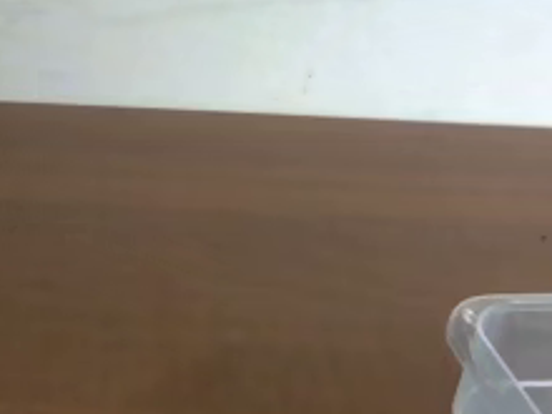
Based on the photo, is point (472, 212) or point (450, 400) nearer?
point (450, 400)

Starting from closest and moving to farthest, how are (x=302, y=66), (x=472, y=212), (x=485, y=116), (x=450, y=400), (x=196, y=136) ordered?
(x=450, y=400) < (x=472, y=212) < (x=196, y=136) < (x=302, y=66) < (x=485, y=116)

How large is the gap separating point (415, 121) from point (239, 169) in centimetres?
17.1

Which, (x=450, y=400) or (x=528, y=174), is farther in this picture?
(x=528, y=174)

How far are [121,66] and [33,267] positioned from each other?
233mm

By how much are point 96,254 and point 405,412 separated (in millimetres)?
176

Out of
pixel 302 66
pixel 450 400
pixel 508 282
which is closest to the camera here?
pixel 450 400

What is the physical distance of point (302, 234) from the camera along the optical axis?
0.490 meters

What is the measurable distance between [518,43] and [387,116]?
0.336 ft

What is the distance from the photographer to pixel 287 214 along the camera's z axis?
50.9 cm

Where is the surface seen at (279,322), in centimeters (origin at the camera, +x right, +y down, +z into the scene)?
(0.0, 5.7, 41.4)

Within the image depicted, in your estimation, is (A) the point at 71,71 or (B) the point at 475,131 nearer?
(A) the point at 71,71

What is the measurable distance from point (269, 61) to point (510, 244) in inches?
8.54

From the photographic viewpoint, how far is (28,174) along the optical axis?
50.6cm

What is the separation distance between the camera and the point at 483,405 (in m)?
0.256

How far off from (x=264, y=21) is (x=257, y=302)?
257 millimetres

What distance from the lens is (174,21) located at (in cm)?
59.4

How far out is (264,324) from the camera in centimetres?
41.0

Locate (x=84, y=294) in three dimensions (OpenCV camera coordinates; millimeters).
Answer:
(-98, 45, 406)

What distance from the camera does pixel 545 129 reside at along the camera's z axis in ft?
2.242

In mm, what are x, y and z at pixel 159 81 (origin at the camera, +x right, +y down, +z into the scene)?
(-89, -95, 616)

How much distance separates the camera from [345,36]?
24.47 inches

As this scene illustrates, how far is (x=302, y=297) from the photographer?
0.437 meters
